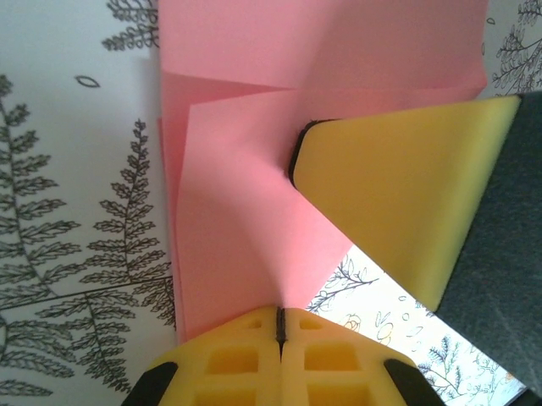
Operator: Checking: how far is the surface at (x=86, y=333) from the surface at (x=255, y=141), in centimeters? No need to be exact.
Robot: 5cm
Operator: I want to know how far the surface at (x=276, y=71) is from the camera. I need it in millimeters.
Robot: 70mm
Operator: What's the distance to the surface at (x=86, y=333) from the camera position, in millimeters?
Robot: 67mm
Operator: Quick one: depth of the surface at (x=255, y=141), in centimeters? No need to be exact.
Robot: 7cm
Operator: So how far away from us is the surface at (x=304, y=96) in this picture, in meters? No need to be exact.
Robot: 0.08m
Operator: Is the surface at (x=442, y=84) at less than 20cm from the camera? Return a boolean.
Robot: True
